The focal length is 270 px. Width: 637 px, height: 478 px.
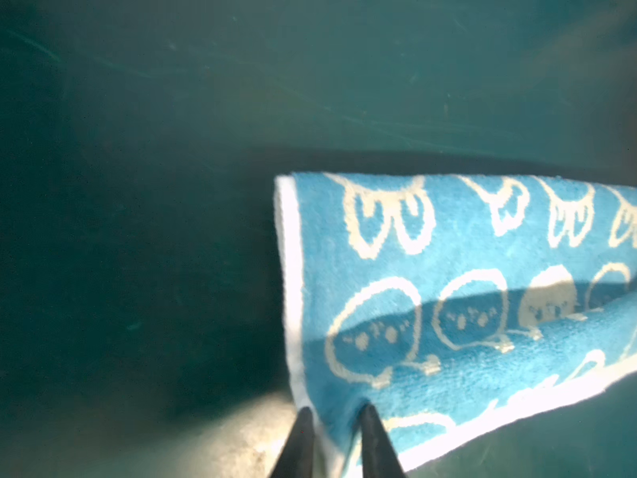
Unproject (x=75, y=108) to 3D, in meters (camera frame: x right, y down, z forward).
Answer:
(-0.082, -0.041, 0.099)

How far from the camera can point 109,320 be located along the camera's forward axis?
0.10 m

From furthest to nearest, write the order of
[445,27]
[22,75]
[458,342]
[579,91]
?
[579,91], [445,27], [458,342], [22,75]

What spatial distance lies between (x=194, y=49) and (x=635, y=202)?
0.856 feet

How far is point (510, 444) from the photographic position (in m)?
0.15

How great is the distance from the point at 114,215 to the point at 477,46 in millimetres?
193

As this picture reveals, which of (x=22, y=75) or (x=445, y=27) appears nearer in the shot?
(x=22, y=75)

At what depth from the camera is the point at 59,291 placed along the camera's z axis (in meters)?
0.10

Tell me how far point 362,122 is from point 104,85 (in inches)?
3.92

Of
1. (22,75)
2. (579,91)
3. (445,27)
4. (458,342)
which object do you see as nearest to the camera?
(22,75)

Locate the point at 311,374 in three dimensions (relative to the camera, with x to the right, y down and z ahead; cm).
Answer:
(-0.2, 4.8, 10.0)

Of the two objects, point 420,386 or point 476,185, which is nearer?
point 420,386

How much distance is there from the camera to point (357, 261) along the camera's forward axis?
10.7 cm

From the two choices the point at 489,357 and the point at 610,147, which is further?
the point at 610,147

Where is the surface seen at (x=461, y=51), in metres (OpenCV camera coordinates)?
(0.079, -0.096, 0.144)

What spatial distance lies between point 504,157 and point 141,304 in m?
0.19

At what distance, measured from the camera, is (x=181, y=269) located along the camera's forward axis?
0.353ft

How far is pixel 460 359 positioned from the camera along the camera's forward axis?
11.0cm

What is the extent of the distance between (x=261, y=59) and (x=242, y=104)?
0.02 m

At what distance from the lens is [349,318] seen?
4.21 inches

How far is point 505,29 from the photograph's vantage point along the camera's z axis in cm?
15.3

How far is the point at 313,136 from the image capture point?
0.12 metres

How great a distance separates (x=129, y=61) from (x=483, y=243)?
0.16 metres
